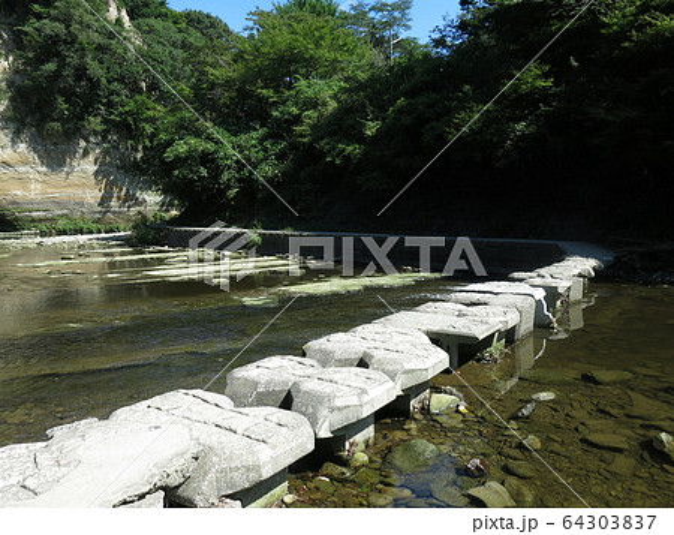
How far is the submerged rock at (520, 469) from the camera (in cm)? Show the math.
Endpoints: (504, 465), (536, 471)
Actual size ≈ 15.3 cm
Size in the image = sqrt((536 - 504)^2 + (471 - 465)^2) = 33 px
Focal length ≈ 480 px
Depth = focal length * actual size / size in the image = 480 * 15.3 / 33 = 222.5 cm
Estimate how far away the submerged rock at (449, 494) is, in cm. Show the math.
Endpoints: (432, 496), (467, 498)
Actual size ≈ 15.3 cm
Size in the image = sqrt((467 - 432)^2 + (498 - 496)^2) = 35 px
Depth = focal length * actual size / size in the image = 480 * 15.3 / 35 = 209.8 cm
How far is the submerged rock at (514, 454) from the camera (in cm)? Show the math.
Endpoints: (500, 451), (526, 456)
Actual size ≈ 13.4 cm
Size in the image = sqrt((526 - 500)^2 + (456 - 451)^2) = 26 px
Depth = focal length * actual size / size in the image = 480 * 13.4 / 26 = 247.4 cm
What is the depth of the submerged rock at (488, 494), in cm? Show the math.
Endpoints: (467, 494), (510, 494)
Actual size ≈ 18.3 cm
Size in the image = 510 - 467 = 43 px
Depth = focal length * actual size / size in the image = 480 * 18.3 / 43 = 204.3 cm
